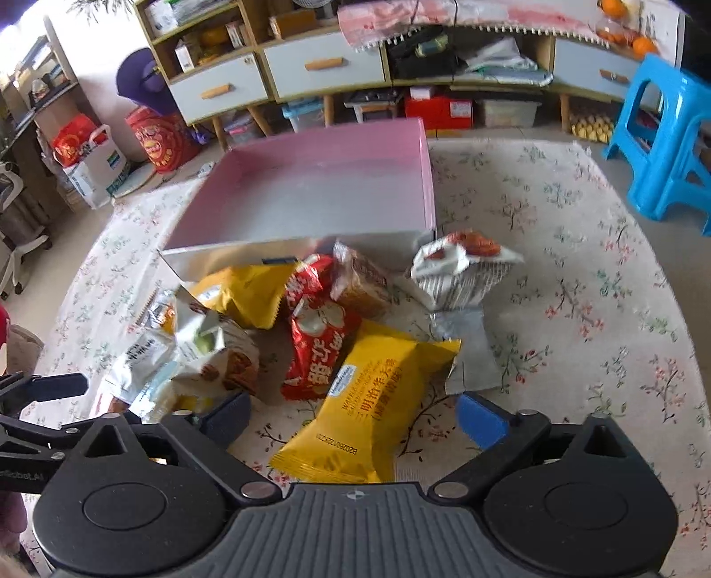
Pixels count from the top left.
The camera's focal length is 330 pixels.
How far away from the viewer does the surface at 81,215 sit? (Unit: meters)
1.329 meters

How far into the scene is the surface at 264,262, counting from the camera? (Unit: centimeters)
26.6 centimeters

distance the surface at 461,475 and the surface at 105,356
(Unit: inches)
14.7 inches

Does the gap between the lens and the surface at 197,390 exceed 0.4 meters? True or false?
false

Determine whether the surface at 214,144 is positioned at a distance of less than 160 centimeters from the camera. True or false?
true

